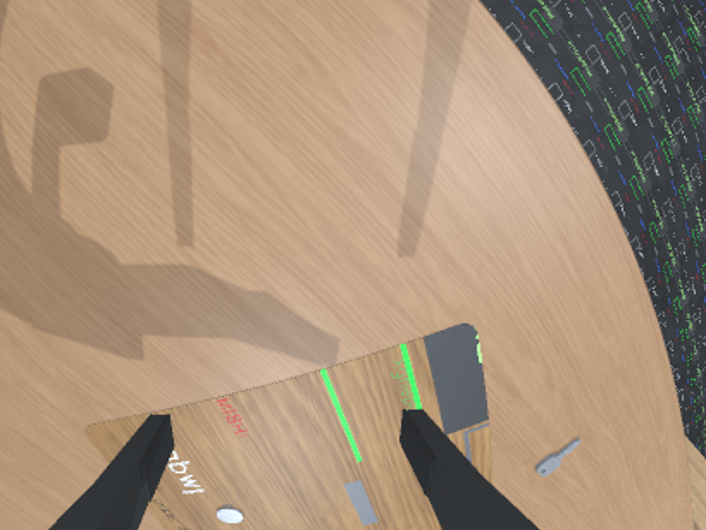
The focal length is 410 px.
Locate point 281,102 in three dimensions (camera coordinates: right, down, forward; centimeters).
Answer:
(-2.8, -6.7, 16.0)

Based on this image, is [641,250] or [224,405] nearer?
[224,405]

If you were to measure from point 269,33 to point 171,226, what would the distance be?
0.10 meters

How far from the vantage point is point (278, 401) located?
21.1 centimetres

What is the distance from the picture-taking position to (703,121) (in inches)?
37.20

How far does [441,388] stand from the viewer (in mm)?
220

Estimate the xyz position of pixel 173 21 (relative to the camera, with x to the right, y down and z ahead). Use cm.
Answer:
(-7.2, -10.4, 14.1)

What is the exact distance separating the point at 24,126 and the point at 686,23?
5.054 feet

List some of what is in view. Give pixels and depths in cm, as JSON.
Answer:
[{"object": "coin", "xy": [229, 515], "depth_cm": 24.3}, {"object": "key", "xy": [555, 460], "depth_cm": 25.6}]

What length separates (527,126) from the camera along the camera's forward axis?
0.17 m

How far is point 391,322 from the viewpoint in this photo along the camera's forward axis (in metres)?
0.20

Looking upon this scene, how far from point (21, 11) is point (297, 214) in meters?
0.17

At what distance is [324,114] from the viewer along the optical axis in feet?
0.54

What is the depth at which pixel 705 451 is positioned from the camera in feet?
5.30

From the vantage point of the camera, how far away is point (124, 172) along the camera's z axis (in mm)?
161

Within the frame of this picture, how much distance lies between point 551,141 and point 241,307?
169 mm
